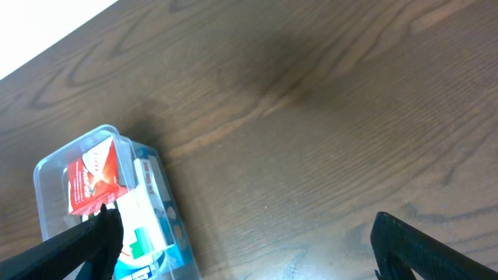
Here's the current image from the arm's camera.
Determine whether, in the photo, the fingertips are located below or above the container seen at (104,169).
In the photo, the fingertips are below the container seen at (104,169).
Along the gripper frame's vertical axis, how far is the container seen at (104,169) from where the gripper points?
Go 91 mm down.
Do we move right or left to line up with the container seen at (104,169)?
Left, that's it.
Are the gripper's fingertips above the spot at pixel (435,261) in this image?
Yes.
